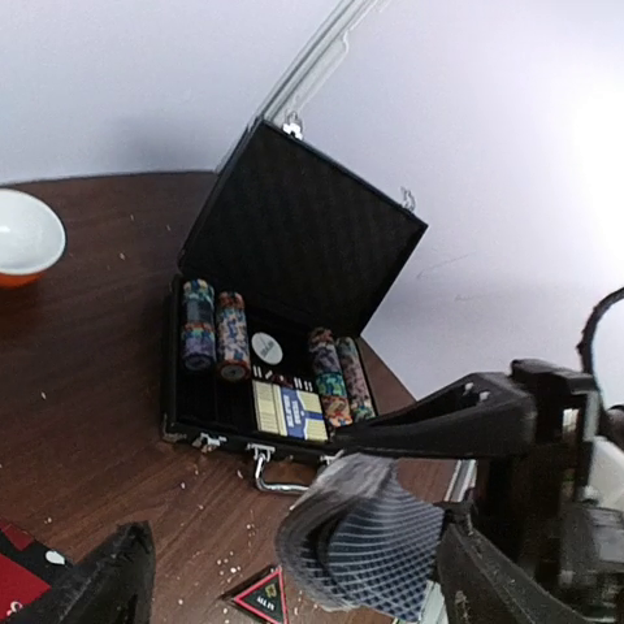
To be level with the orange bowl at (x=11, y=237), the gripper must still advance 32.2 centimetres.
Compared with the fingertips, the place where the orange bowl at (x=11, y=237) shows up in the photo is higher.
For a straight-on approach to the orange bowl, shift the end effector 30.2 centimetres left and 0.7 centimetres up.
